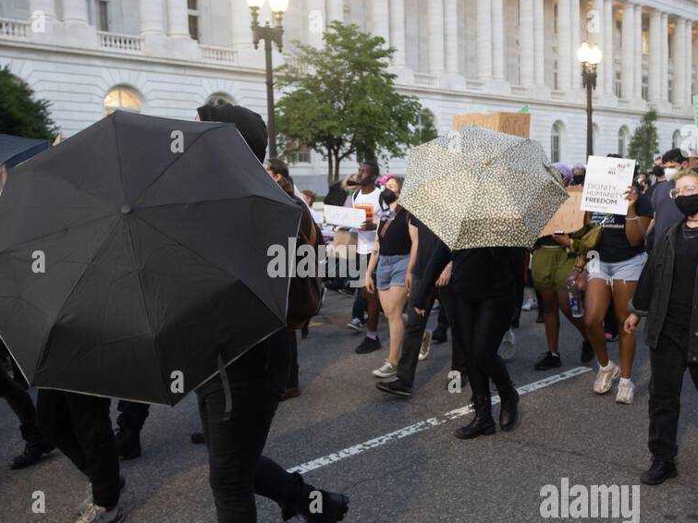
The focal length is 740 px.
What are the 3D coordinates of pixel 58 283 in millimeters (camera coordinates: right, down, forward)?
(-949, 72, 2361)

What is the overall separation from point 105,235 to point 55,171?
39 cm

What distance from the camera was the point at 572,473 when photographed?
4.52 m

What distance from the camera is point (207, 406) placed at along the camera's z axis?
276 centimetres

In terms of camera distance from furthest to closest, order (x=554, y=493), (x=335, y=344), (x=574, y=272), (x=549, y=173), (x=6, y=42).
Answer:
(x=6, y=42)
(x=335, y=344)
(x=574, y=272)
(x=549, y=173)
(x=554, y=493)

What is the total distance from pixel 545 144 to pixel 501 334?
53.6m

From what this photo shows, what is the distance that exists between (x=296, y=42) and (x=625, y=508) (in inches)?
1234

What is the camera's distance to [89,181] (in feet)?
8.08

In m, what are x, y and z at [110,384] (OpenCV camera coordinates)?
(-0.76, 0.40, 2.30)

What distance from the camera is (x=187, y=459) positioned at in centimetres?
495

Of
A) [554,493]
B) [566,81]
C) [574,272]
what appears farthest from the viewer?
[566,81]

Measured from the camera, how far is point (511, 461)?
475cm

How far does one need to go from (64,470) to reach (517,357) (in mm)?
4957

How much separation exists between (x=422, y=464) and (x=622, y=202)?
2.98 metres

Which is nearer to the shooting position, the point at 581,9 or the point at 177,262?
the point at 177,262

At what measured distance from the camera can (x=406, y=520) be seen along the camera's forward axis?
152 inches

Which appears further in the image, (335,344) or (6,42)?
(6,42)

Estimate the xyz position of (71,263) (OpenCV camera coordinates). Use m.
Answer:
(-0.90, 0.01, 2.36)

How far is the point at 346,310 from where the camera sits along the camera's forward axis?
1165 centimetres

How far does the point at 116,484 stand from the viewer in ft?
12.5

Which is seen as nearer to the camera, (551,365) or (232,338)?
(232,338)

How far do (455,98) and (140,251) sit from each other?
48.8m

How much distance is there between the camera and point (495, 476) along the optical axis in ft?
14.7
